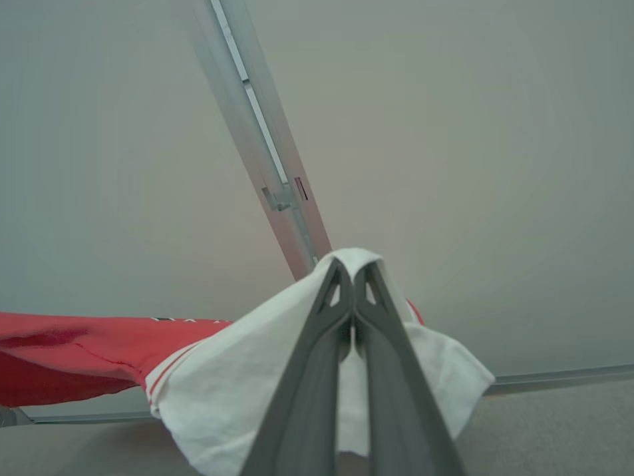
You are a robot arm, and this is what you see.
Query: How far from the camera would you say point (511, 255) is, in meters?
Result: 0.395m
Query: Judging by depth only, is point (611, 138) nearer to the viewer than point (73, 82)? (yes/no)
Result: yes
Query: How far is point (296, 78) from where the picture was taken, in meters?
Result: 0.359m
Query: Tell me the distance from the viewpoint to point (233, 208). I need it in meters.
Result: 0.449m
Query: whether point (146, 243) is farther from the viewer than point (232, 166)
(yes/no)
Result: yes
